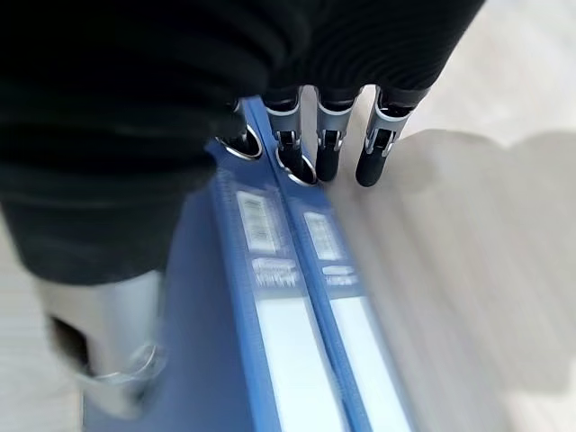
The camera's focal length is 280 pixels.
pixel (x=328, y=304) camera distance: 13.8 centimeters
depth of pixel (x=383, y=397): 13.6 centimeters
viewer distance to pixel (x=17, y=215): 4.3 centimeters
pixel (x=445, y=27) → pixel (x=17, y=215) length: 9.8 centimeters
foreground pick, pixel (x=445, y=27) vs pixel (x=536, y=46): pixel (x=445, y=27)
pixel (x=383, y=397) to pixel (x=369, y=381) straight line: 1.1 centimeters
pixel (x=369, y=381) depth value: 13.4 centimeters
